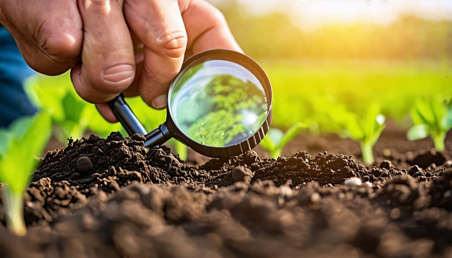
Q1. For this image, determine the depth of the green crop @ (67,107). (Unit: inches) Number only.
A1. 15.2

Q2. How far away does the black handle sit from the point where this was shot in inches? Number only.
A2. 11.3

Q3. Check if the magnifying glass is closer to camera than pixel (438,201). Write 1 for yes and 0 for no.
A3. 0

